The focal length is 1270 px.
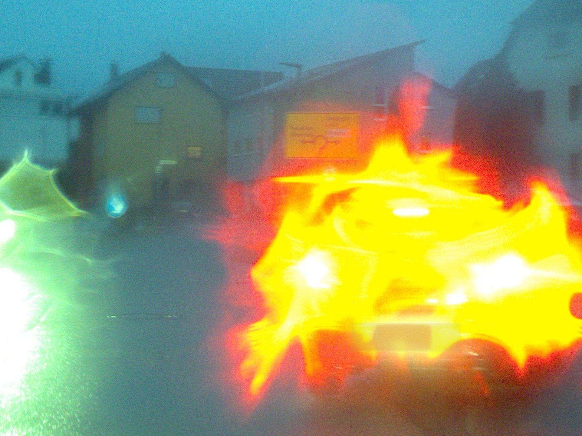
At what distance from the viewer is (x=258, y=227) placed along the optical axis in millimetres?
32097

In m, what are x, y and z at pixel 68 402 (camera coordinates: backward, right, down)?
(-8.98, -1.57, 1.30)

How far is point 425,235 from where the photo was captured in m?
8.46

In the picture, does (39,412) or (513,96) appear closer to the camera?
(39,412)

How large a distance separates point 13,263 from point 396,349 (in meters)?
19.0

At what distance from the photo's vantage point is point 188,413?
8.54m

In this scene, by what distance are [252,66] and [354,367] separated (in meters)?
24.0

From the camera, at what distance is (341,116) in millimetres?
32066

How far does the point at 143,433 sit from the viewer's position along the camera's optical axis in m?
8.00

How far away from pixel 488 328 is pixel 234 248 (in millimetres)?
24132

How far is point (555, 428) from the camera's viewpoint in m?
8.12

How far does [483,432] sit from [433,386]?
43 centimetres

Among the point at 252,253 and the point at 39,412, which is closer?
the point at 39,412

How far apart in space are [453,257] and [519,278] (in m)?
0.45

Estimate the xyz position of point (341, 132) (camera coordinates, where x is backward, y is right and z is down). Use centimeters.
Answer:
(-3208, 127, -214)

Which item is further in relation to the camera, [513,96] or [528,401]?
[513,96]

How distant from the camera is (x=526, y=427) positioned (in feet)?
26.8

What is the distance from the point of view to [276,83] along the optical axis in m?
32.1

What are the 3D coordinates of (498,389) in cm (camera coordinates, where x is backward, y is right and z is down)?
(-814, 133, 109)

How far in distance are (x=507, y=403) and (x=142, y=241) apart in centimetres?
2983

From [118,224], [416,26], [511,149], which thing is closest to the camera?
[416,26]

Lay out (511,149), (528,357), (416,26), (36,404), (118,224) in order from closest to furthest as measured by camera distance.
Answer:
(528,357) < (36,404) < (416,26) < (118,224) < (511,149)

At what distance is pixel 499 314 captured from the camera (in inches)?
322
